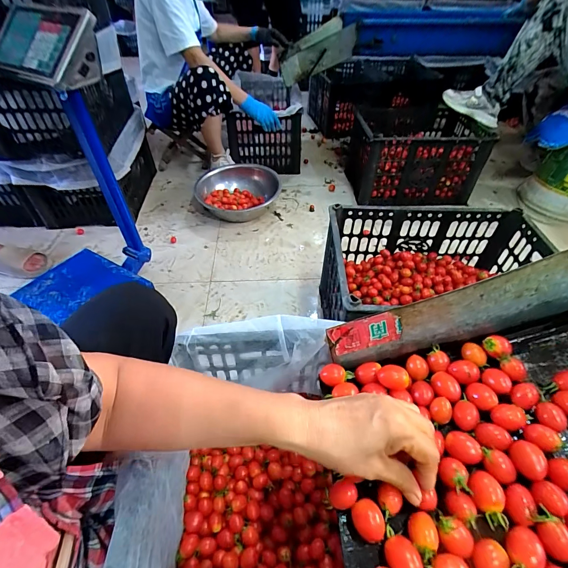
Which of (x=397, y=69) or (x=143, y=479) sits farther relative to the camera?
(x=397, y=69)

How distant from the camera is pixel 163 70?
1.066 meters

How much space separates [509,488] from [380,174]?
1084mm

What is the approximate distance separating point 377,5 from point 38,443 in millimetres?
2080

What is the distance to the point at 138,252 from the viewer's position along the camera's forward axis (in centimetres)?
92.1

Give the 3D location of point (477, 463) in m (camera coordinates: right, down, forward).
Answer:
(0.176, 0.164, 0.292)

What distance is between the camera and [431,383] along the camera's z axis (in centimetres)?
34.8

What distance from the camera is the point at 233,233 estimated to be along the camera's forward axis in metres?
1.120

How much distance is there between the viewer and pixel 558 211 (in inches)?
45.75

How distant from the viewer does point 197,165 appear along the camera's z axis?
1.443 metres

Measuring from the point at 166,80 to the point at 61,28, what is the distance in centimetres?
65.3

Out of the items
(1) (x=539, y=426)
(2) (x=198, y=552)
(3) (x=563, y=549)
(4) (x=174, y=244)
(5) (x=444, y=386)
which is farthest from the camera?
(4) (x=174, y=244)

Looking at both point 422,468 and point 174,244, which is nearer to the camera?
point 422,468

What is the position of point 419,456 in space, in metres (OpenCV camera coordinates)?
(0.108, 0.138, 0.255)

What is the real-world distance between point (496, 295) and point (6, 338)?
400mm

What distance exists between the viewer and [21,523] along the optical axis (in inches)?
7.51

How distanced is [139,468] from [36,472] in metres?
0.221

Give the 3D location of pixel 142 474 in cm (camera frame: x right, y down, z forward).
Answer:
(-17.7, 23.8, 39.9)

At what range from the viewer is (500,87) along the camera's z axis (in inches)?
44.04

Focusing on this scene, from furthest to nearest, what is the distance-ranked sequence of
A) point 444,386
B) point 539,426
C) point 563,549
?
point 444,386 > point 539,426 > point 563,549

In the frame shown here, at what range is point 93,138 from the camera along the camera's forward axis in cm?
68.8

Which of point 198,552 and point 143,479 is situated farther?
point 198,552

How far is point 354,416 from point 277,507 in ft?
1.319
